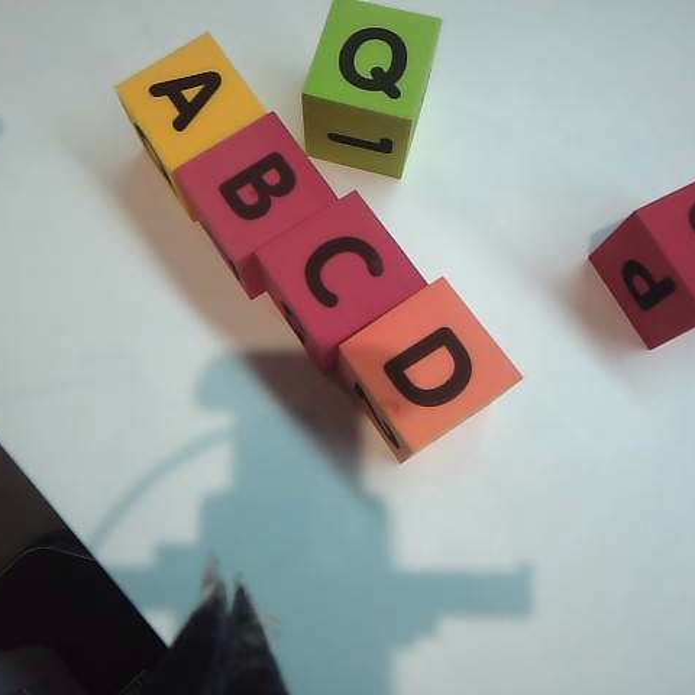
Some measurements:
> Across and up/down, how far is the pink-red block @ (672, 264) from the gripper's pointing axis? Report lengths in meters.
Right 0.151 m and down 0.024 m
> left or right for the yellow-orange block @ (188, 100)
Left
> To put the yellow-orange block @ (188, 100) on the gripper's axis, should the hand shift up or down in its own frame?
Up
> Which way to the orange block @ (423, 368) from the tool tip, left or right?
Right
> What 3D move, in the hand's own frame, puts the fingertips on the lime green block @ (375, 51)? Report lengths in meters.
Right 0.041 m, up 0.041 m and forward 0.247 m
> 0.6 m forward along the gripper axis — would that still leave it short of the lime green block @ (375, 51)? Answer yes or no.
No
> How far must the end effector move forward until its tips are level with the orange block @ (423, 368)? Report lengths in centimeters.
Around 14.6 cm
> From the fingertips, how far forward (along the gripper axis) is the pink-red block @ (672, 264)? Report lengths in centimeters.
Around 17.2 cm
